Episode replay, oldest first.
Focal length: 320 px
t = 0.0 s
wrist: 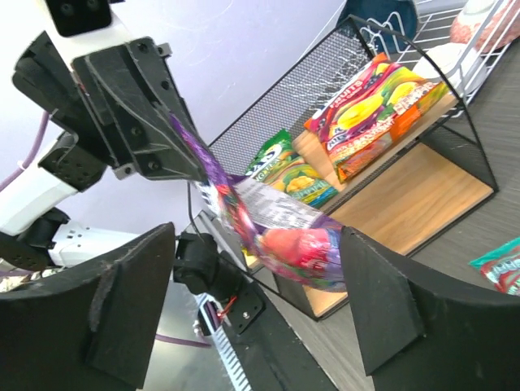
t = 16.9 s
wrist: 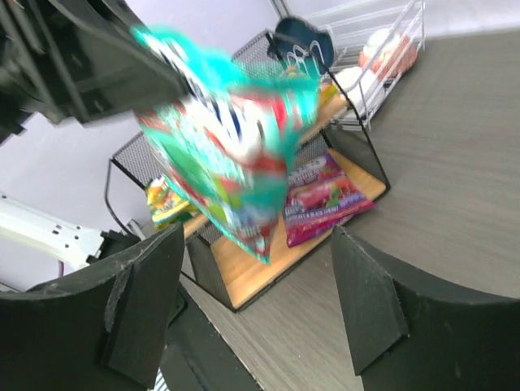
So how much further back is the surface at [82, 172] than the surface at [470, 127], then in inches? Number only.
11.3
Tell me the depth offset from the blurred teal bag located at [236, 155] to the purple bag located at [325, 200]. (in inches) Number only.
11.4
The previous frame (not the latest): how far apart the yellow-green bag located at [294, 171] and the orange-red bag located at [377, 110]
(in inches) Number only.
4.3
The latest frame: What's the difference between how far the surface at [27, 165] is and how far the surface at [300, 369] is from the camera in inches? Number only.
12.3
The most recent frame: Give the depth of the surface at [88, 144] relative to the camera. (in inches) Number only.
28.9
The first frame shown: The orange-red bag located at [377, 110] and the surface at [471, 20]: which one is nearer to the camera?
orange-red bag located at [377, 110]
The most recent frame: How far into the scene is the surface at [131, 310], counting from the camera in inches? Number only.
3.6
